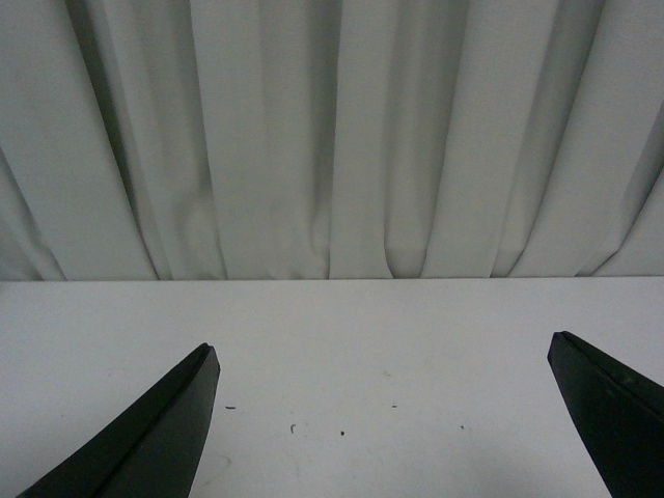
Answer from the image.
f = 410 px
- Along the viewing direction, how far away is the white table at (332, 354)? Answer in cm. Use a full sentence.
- The estimated depth of the white table at (332, 354) from the camera is 47.2 cm.
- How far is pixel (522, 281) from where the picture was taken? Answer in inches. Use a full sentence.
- Pixel (522, 281) sits 23.3 in from the camera.
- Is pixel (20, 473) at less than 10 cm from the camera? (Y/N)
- N
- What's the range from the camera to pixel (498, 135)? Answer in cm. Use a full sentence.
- In this image, the depth of pixel (498, 135) is roughly 45.1 cm.
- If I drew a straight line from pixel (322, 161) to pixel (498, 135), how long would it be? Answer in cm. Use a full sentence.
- The actual distance between pixel (322, 161) and pixel (498, 135) is close to 20.0 cm.
